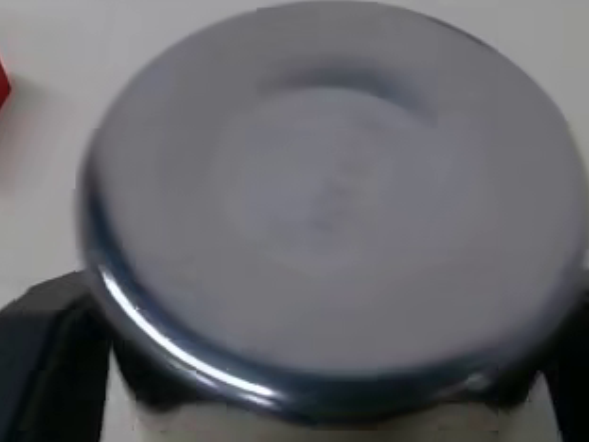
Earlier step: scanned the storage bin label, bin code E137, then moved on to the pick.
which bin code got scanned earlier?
E137
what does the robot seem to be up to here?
It seems to be grasping or handling a round silver metal object, possibly an upturned cup.
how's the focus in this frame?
Soft and blurry
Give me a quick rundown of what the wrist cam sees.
A round, shiny silver metal object, looks like the base of an upturned cup, fills most of the view. Dark gripper parts show at the lower left and right, and a bit of something red pokes in at the left edge. The surface behind is pale and plain.
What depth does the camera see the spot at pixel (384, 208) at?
~71 millimeters
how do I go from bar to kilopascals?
Multiply the bar value by 100 to get kilopascals.
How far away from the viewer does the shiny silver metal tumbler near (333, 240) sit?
~68 millimeters
